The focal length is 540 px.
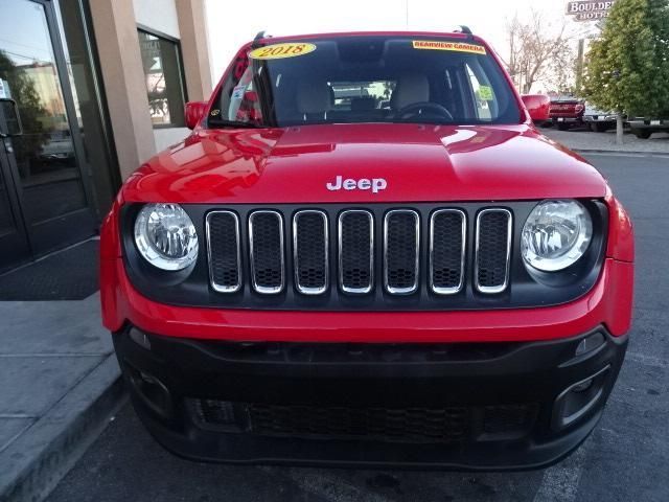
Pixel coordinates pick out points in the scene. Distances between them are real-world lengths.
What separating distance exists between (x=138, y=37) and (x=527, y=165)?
6982mm

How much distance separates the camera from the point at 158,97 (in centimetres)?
846

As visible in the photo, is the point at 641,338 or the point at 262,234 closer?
the point at 262,234

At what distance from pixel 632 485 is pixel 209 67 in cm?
926

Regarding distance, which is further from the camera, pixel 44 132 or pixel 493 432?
pixel 44 132

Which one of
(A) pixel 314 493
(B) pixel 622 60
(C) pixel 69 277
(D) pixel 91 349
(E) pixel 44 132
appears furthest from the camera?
(B) pixel 622 60

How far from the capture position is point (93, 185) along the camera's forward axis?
6.19 metres

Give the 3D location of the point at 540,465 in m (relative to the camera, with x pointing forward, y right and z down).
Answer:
(1.79, 0.69, 0.71)

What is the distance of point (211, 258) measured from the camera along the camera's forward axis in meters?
1.72

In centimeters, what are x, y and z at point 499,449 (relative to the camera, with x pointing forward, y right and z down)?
(176, 54, 65)

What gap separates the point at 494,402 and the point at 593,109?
22.0 meters

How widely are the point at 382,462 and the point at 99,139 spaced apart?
19.0ft

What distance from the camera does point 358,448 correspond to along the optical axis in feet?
5.88

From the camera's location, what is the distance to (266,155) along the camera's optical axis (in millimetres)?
1958

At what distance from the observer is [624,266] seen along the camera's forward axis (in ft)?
5.74

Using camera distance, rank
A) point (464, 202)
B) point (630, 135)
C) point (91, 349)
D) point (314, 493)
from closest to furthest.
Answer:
point (464, 202) → point (314, 493) → point (91, 349) → point (630, 135)

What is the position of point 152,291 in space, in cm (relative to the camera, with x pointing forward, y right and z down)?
(175, -59, 13)

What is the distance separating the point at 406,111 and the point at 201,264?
5.18ft

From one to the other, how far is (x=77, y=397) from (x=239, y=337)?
1422 mm

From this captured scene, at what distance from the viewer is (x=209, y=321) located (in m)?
1.67

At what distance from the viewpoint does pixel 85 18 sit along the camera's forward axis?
242 inches

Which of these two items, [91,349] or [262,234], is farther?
[91,349]

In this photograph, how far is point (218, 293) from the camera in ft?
5.65
